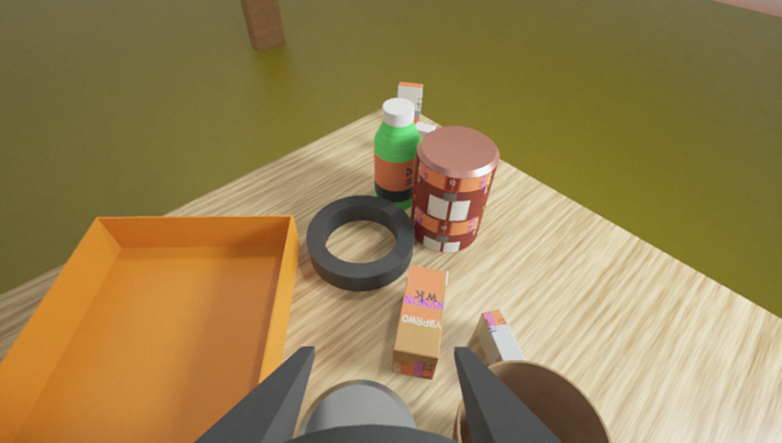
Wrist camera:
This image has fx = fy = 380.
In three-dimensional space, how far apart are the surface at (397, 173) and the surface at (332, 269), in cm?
12
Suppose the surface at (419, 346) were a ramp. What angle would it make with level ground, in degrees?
0
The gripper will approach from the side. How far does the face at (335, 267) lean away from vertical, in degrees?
89
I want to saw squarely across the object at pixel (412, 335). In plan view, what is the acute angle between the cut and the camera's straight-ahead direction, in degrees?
79
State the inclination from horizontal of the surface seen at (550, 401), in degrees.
84
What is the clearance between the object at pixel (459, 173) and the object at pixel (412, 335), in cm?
5
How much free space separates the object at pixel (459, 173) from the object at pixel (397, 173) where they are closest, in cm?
1
